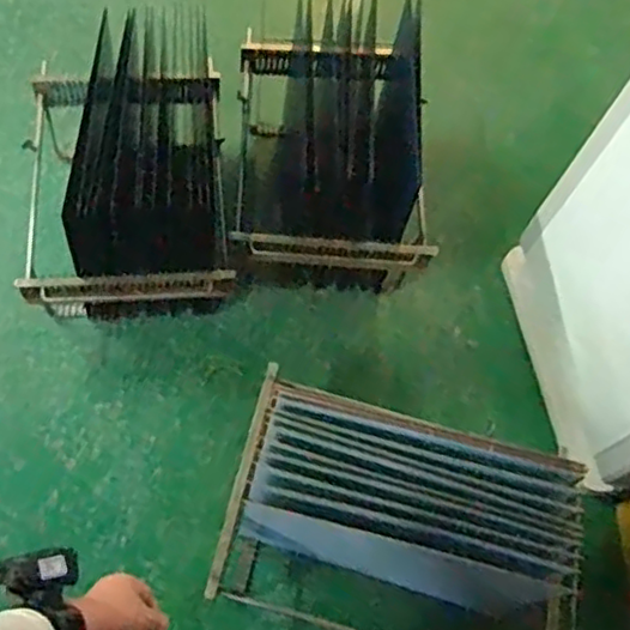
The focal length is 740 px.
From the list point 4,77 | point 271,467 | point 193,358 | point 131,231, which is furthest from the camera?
point 4,77

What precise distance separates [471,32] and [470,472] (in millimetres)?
1323

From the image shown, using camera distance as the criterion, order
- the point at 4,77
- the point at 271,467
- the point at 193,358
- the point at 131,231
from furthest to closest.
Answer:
the point at 4,77 > the point at 193,358 > the point at 131,231 > the point at 271,467

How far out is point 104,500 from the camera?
1.461 metres

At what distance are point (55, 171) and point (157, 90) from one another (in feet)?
1.094

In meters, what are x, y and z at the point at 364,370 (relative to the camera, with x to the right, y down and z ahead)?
(0.108, 0.121, 1.672)

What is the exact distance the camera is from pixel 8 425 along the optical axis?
1.491 meters

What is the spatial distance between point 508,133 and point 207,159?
871 millimetres

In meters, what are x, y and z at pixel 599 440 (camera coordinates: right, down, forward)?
(0.539, 0.236, 1.480)

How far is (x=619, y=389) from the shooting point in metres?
1.411

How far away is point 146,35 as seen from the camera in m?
1.402

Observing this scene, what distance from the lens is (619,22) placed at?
2043 mm

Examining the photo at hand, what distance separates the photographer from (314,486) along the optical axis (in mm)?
1253

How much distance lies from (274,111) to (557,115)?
740mm

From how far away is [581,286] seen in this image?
4.939 feet

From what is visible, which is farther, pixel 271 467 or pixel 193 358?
pixel 193 358

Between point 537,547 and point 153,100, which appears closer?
point 537,547

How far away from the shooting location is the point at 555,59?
6.567 ft

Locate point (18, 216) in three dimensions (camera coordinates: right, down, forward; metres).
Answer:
(-0.673, -0.224, 1.636)

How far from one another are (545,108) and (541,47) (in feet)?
0.622

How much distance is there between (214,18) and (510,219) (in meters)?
0.853

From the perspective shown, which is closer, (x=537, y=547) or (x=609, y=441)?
(x=537, y=547)

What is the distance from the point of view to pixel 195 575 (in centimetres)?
143.9
